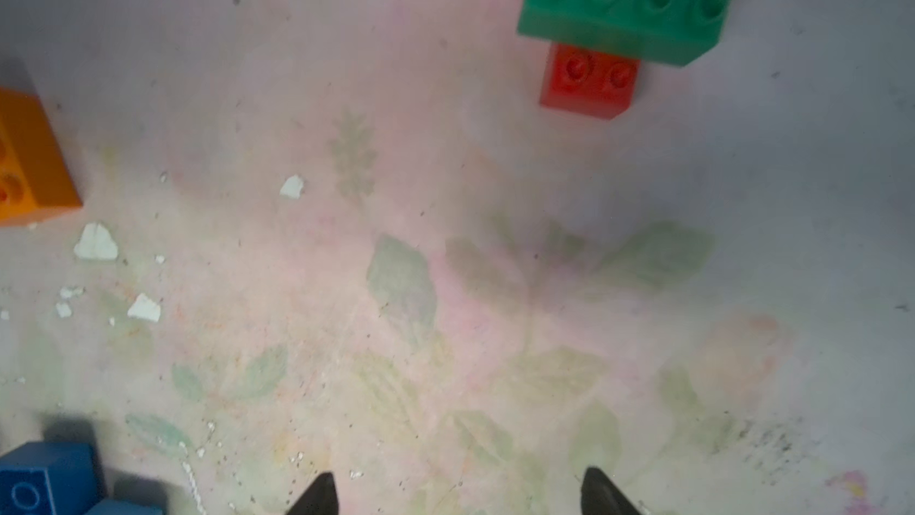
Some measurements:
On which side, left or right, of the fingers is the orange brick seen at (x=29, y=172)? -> Left
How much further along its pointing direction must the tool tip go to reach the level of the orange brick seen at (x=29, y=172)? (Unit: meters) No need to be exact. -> 0.09 m
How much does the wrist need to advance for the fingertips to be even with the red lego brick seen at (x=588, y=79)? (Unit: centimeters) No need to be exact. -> 9 cm
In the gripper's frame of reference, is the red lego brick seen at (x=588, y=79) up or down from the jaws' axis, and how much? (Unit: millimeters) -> 88 mm up
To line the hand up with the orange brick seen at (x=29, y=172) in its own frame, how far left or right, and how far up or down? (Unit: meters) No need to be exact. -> 0.18 m left / 0.06 m up
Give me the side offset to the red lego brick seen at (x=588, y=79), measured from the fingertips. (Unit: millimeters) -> 50 mm right
